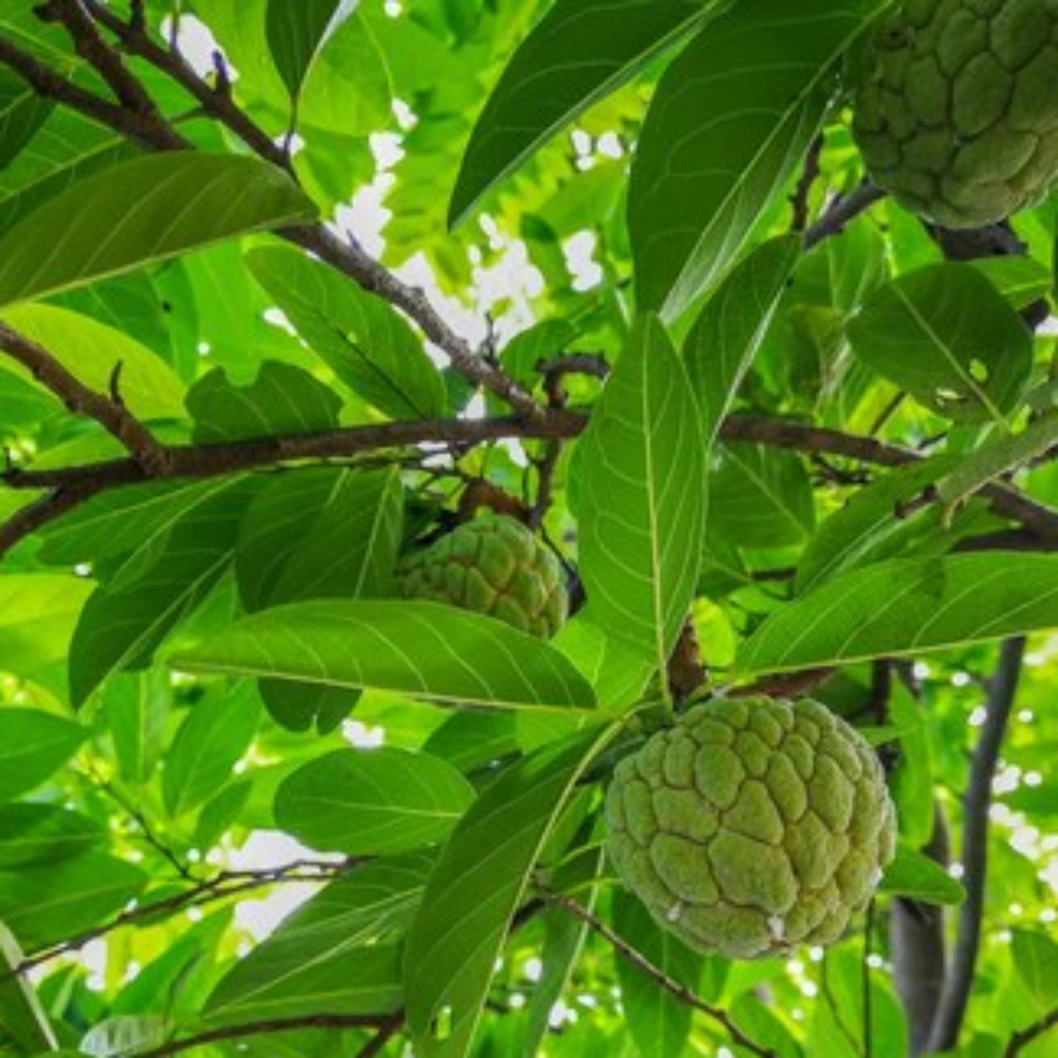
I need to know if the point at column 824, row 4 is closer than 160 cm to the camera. Yep.
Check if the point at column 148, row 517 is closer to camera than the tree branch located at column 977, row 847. Yep.
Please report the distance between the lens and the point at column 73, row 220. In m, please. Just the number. 0.563
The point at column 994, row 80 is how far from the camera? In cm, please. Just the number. 65.6
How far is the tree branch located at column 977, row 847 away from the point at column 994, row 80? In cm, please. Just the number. 62.9
